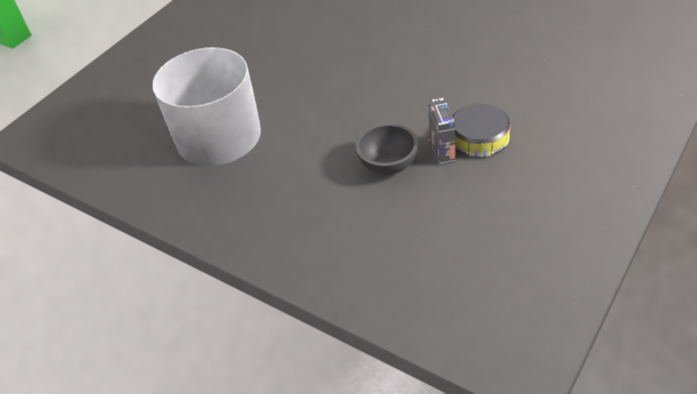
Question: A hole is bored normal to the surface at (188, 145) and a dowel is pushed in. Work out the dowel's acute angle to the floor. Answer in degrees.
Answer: roughly 2 deg

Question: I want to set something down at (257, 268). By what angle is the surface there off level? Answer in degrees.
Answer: roughly 0 deg

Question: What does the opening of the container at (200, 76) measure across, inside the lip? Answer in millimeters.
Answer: roughly 134mm

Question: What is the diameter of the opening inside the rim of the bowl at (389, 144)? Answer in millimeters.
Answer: roughly 77mm

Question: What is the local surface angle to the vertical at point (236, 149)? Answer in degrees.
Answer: roughly 2 deg

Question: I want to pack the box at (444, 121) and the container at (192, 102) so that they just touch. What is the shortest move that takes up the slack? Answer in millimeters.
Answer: roughly 256mm

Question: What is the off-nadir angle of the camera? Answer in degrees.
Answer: roughly 44 deg

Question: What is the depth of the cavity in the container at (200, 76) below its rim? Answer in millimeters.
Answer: roughly 112mm

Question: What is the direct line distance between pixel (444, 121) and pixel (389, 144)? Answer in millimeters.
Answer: roughly 106mm

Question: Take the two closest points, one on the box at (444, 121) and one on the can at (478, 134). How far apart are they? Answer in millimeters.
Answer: roughly 4mm

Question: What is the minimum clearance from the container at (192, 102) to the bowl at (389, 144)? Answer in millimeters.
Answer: roughly 163mm

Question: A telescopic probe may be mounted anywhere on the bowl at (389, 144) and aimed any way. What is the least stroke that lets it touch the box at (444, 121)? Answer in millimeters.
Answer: roughly 25mm

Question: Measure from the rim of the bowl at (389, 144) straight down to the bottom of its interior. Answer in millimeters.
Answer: roughly 36mm

